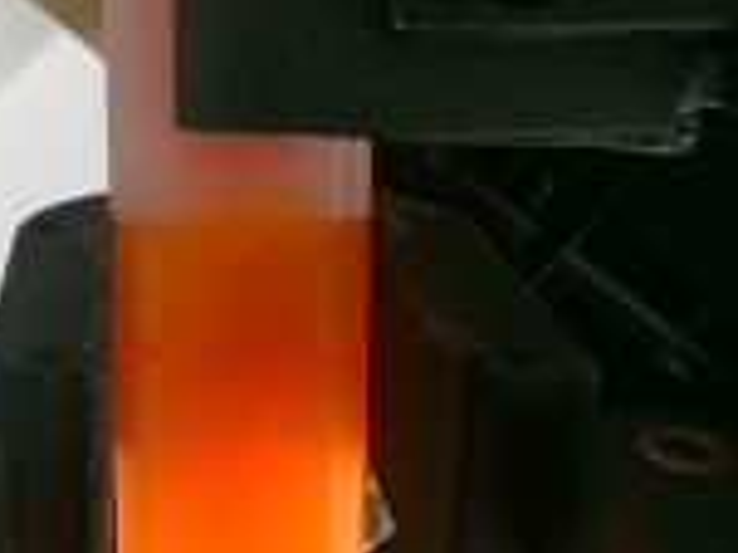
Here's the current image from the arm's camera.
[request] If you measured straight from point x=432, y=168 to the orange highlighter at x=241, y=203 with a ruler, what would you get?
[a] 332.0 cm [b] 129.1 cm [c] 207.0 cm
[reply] c
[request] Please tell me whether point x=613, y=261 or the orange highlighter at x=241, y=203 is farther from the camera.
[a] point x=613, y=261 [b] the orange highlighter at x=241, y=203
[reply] a
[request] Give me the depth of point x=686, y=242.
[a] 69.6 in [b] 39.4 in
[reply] a
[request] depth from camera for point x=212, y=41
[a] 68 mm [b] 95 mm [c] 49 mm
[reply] a
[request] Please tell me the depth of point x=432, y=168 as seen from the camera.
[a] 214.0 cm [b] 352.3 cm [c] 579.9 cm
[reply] a
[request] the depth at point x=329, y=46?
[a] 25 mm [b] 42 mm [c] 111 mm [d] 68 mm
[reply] d
